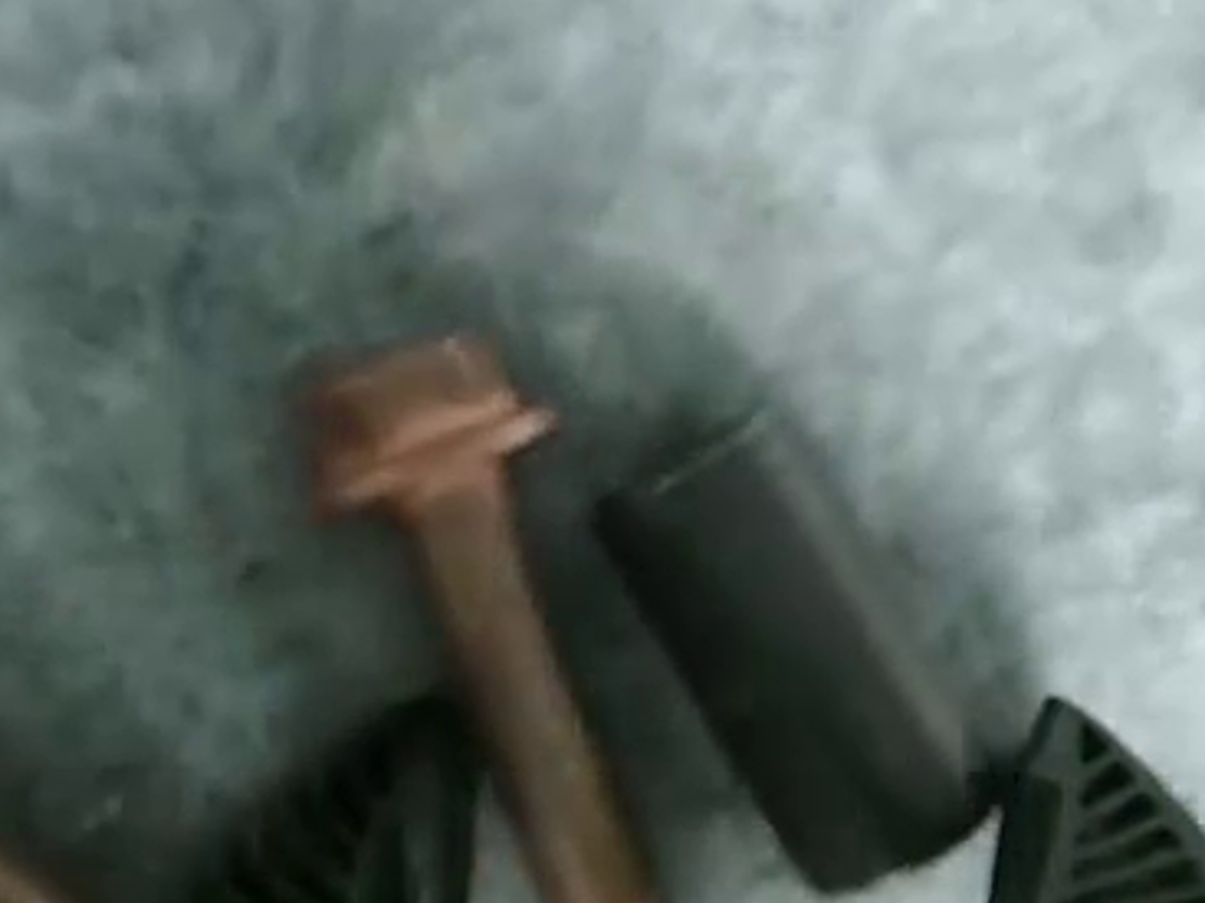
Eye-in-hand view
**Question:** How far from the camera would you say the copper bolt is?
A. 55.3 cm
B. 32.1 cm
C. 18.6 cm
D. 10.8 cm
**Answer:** D

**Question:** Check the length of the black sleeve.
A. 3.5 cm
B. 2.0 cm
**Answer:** A

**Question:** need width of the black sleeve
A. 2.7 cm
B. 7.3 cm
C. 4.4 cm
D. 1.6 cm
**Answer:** D

